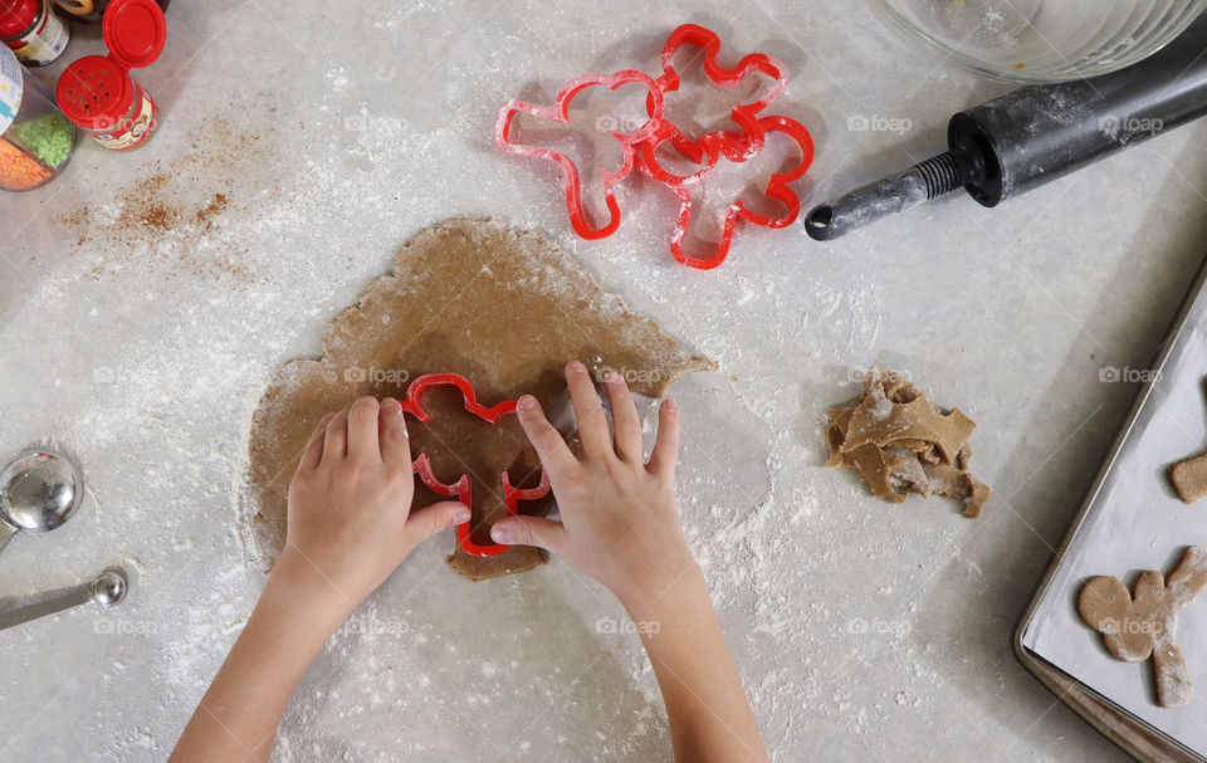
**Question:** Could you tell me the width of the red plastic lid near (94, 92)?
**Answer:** 4.2 cm

